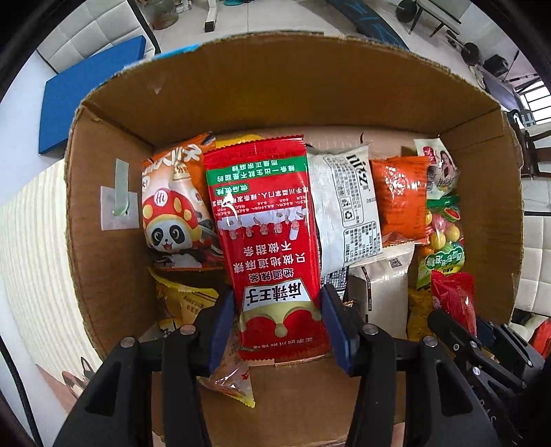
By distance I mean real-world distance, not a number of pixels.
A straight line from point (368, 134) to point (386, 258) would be 11.5 cm long.
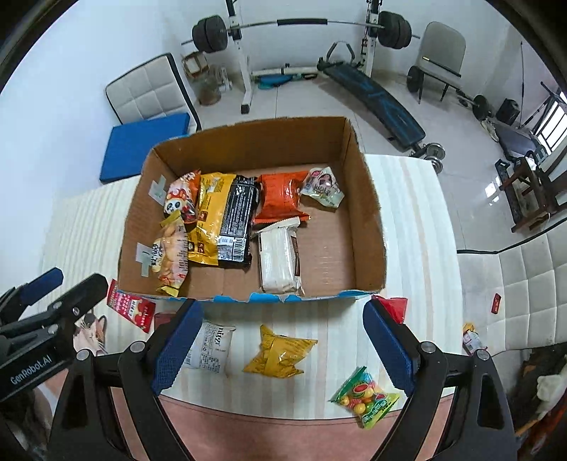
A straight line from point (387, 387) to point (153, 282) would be 39.0 cm long.
